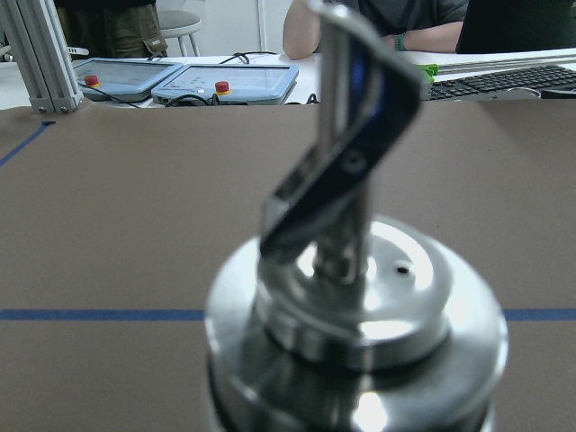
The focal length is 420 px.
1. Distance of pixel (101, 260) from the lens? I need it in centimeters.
34.3 cm
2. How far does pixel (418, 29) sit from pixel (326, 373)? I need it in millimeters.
1327 mm
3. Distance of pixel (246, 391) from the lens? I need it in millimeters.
111 mm
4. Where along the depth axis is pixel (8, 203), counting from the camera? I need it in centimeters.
42.0 cm
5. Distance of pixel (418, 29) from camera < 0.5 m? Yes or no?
no
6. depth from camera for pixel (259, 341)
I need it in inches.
4.8 in
